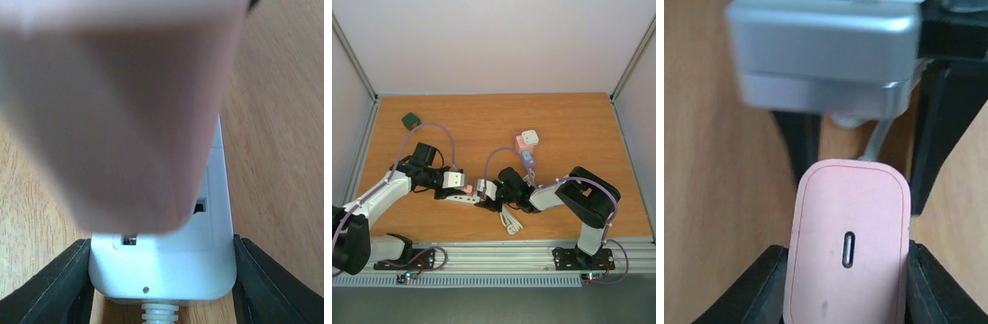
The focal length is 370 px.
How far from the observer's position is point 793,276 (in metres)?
0.085

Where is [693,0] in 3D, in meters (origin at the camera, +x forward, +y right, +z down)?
(0.276, -0.102, -0.124)

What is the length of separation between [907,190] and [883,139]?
13.1 centimetres

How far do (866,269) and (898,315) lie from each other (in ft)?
0.038

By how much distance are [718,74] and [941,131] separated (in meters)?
0.167

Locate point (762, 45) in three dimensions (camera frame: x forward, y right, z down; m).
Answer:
(0.081, -0.014, -0.026)

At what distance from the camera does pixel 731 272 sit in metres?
0.208

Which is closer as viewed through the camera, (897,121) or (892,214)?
(892,214)

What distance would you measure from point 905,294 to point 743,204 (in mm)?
149

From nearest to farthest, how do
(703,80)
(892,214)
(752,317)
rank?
(752,317) < (892,214) < (703,80)

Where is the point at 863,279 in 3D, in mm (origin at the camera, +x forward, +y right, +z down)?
(84, 8, 26)

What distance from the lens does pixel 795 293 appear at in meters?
0.084

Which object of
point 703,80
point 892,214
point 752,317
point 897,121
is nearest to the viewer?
point 752,317

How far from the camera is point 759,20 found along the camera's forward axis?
0.251 ft

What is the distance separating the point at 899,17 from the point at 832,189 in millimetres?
42

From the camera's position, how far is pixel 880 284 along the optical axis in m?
0.083

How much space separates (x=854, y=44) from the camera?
0.244 feet

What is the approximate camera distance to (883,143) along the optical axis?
21.7 centimetres

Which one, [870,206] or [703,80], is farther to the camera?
[703,80]

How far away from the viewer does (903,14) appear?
7.1cm

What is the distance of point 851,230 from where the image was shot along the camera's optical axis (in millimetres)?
86

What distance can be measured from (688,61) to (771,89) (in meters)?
0.193

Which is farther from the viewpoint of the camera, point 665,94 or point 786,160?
point 665,94
